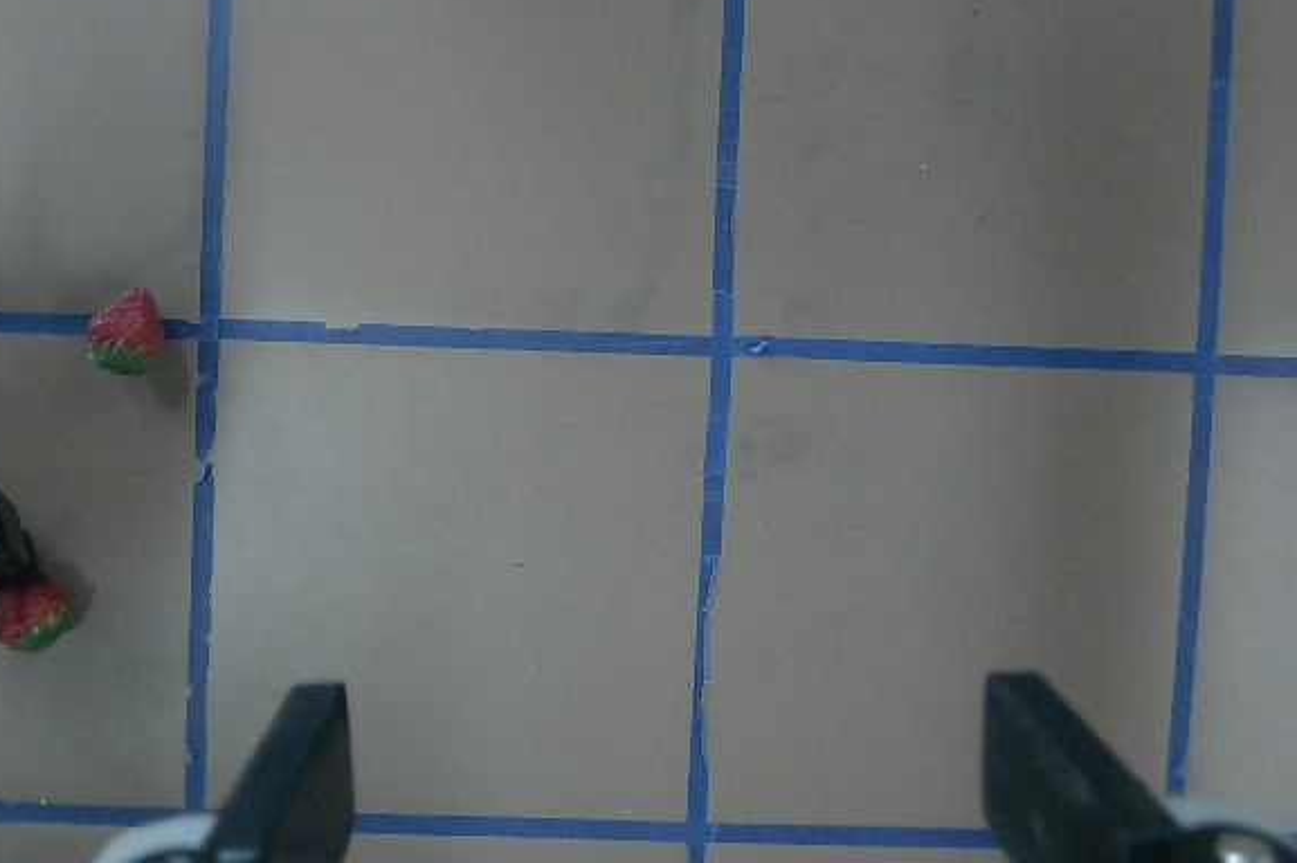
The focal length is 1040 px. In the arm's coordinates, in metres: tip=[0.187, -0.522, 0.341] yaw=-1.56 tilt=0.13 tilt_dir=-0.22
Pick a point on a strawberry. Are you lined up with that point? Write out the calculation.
Strawberry: at (124, 340)
Where the gripper would land: (592, 467)
Gap right in the picture ≈ -0.211 m
Gap up in the picture ≈ 0.064 m
Picture right, in the arm's axes = (cos(yaw), sin(yaw)) = (cos(-1.56), sin(-1.56)) = (0.011, -1.000)
Picture up, in the arm's axes = (-sin(yaw), cos(yaw)) = (1.000, 0.011)
Move = gap right · picture right + gap up · picture up = -0.211 · (0.011, -1.000) + 0.064 · (1.000, 0.011) = (0.062, 0.212) m
New position = tip + move = (0.187, -0.522) + (0.062, 0.212) = (0.249, -0.310) m
Distance to move = √(0.062² + 0.212²) = 0.221 m
Lined up (within 0.02 m)? 0.221 ≥ 0.02, so no
